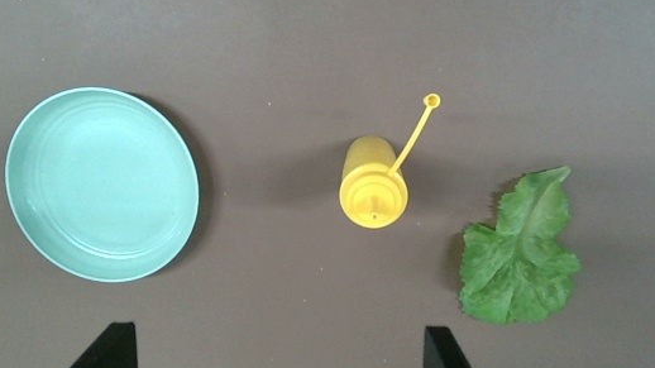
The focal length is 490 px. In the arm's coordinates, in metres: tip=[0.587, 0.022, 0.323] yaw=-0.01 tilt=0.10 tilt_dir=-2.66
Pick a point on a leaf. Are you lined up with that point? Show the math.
Leaf: at (517, 269)
Spot straight below the gripper: (331, 166)
Gap right in the picture: about 0.183 m
Gap up in the picture: about -0.102 m
Picture right, in the arm's axes = (cos(yaw), sin(yaw)) = (cos(-0.01), sin(-0.01)) = (1.000, -0.010)
Picture up, in the arm's axes = (-sin(yaw), cos(yaw)) = (0.010, 1.000)
Move = gap right * picture right + gap up * picture up = 0.183 * (1.000, -0.010) + (-0.102) * (0.010, 1.000) = (0.182, -0.104) m
Goal = tip + move = (0.587, 0.022) + (0.182, -0.104) = (0.769, -0.082) m
Distance to move = sqrt(0.182^2 + (-0.104)^2) = 0.210 m
Lined up (within 0.02 m)? 0.210 >= 0.02, so no
